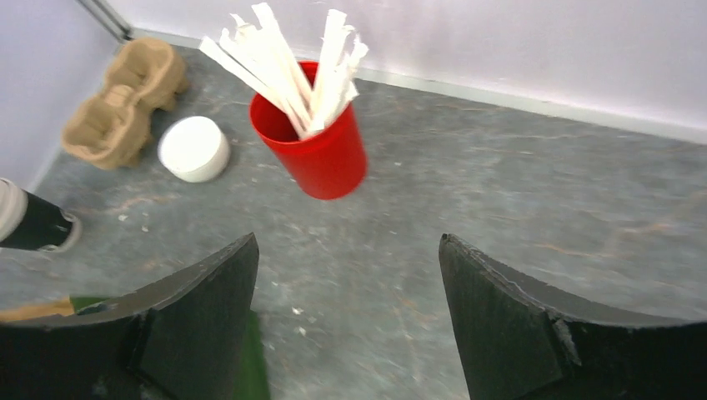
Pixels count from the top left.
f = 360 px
1. What is the forward (approach-axis) distance from the jaw tips to the round white plastic sip lid at pixel (190, 143)? Reply in plain English.
Looks like 0.307 meters.
2. How far do the fingertips need to slide left or right to match up with the round white plastic sip lid at pixel (190, 143)? Reply in plain English.
Maybe 0.230 meters to the left.
